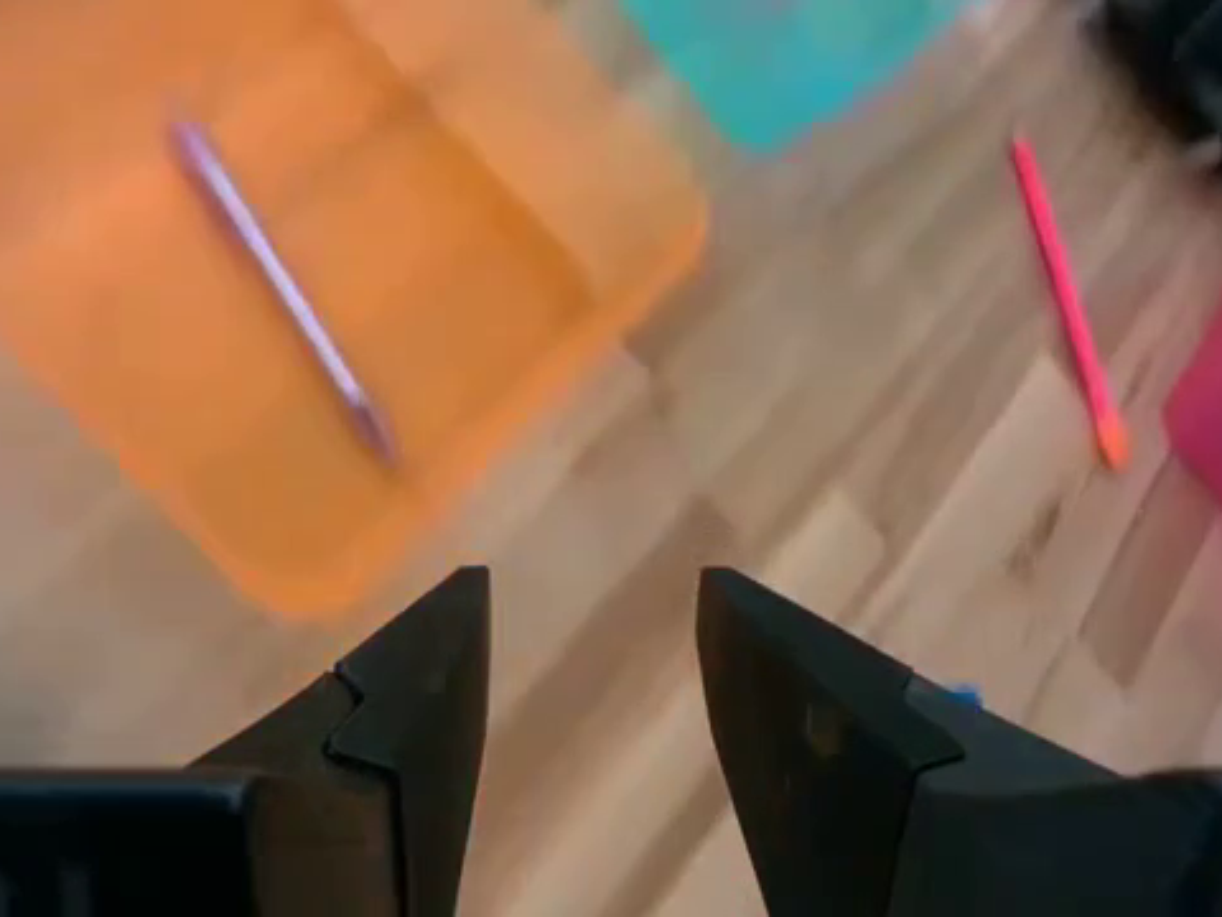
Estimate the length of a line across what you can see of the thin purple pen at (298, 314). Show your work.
True size ~ 14.2 cm
Endpoints: (177, 120), (393, 466)
Apparent size = sqrt((393 - 177)**2 + (466 - 120)**2) = 408 px
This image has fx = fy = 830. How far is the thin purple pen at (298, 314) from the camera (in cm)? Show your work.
Depth = focal length * true size / apparent size = 830 * 14.2 / 408 = 28.9 cm
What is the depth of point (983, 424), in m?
0.386
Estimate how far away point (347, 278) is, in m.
0.296
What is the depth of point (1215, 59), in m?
0.457
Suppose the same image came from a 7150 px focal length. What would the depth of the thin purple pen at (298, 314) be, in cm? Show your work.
Depth = focal length * true size / apparent size = 7150 * 14.2 / 408 = 248.8 cm
